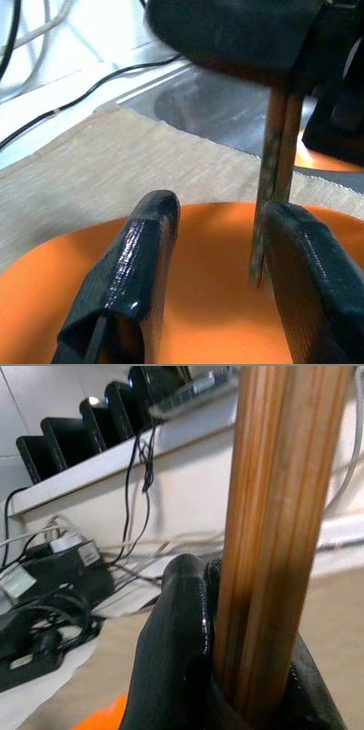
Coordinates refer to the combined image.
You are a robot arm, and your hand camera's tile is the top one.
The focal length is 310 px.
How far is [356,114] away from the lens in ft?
0.290

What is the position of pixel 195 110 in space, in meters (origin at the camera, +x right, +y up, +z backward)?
(0.024, 0.122, -0.526)

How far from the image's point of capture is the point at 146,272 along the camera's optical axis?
63mm

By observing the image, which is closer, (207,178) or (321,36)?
(321,36)

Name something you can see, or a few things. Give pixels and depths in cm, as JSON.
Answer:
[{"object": "beige mat", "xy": [99, 173], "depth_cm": 30.6}]

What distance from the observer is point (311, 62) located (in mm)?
87

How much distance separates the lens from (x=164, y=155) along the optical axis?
30.7cm

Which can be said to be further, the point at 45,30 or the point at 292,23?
the point at 45,30

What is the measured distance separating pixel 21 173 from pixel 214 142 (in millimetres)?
210

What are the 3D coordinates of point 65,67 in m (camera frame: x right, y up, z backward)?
(-0.177, 0.175, -0.473)

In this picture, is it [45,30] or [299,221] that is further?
[45,30]

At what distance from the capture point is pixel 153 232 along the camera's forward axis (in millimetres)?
73

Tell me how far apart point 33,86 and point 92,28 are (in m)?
0.127

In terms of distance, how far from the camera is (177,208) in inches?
4.08

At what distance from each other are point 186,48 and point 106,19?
461 millimetres

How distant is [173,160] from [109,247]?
0.229 metres

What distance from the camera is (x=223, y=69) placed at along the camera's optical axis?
9.9 centimetres

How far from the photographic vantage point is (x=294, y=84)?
0.092 metres
